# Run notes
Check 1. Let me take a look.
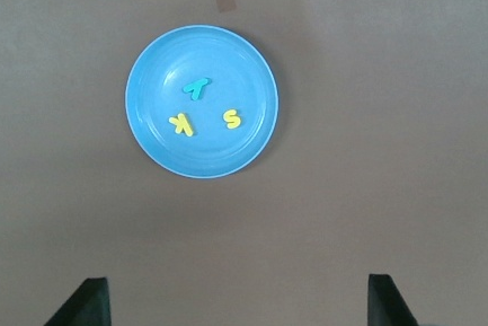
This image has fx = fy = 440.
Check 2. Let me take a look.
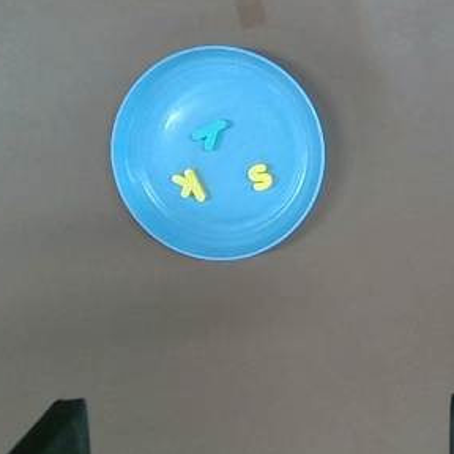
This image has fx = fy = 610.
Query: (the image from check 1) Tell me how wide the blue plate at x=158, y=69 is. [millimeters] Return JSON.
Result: {"estimate_mm": 199}
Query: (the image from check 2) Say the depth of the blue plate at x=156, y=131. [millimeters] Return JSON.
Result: {"estimate_mm": 578}
